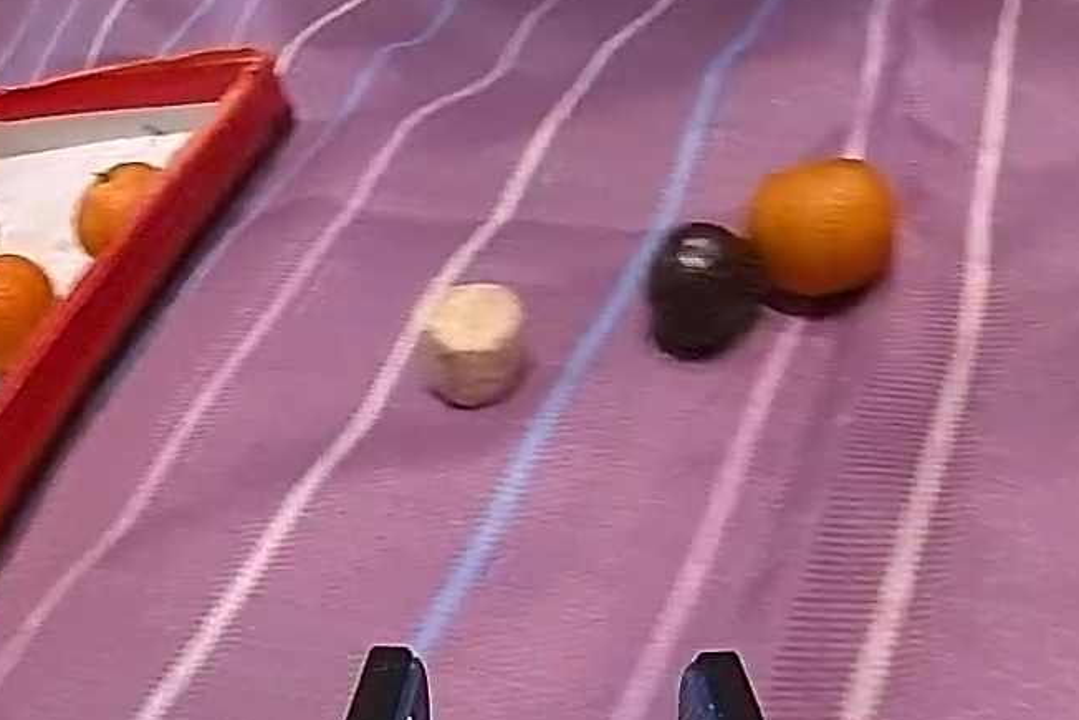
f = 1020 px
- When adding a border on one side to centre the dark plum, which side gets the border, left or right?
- right
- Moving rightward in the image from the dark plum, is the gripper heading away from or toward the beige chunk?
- away from
